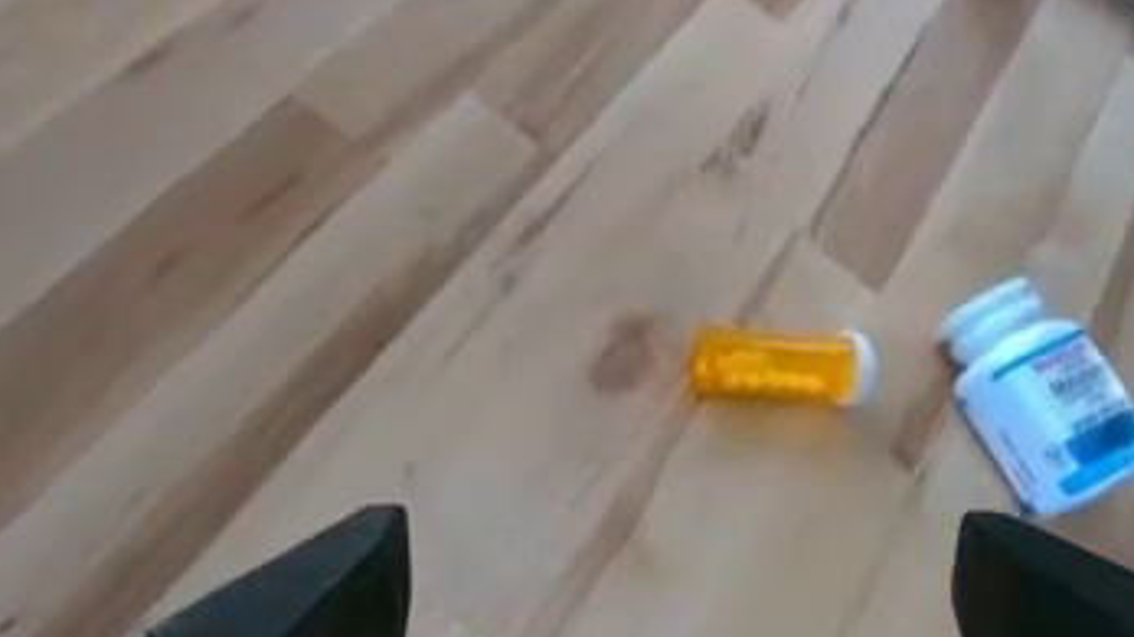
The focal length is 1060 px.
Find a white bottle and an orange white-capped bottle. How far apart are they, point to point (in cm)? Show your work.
White bottle: pixel (1070, 436), depth ≈ 37.4 cm
Orange white-capped bottle: pixel (750, 364), depth ≈ 37.2 cm
Gap across the image ≈ 11.7 cm
Depth gap = 37.4 - 37.2 = 0.2 cm
Straight-line distance = √(gap across the image² + depth gap²) = √(11.7² + 0.2²) = 11.7 cm
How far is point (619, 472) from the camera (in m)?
0.353
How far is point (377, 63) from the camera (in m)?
0.395
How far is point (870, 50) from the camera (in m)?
0.494
